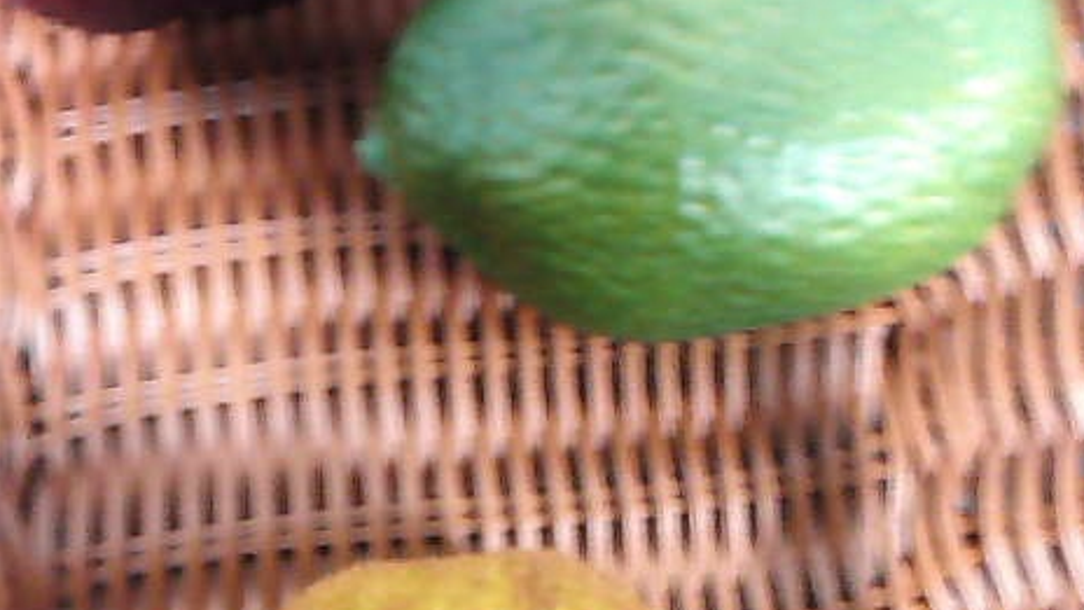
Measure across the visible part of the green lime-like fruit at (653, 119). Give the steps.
Real size ≈ 8.1 cm
Opposite edges: (372, 119), (1059, 119)
Size in the image = 1059 - 372 = 687 px
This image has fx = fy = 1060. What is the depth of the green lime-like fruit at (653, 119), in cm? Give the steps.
Distance from the camera = focal length * real size / size in the image = 1060 * 8.1 / 687 = 12.5 cm
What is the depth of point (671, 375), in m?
0.16
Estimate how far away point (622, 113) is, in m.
0.12
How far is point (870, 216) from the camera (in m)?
0.12
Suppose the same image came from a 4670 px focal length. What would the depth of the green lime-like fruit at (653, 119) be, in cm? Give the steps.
Distance from the camera = focal length * real size / size in the image = 4670 * 8.1 / 687 = 55.1 cm
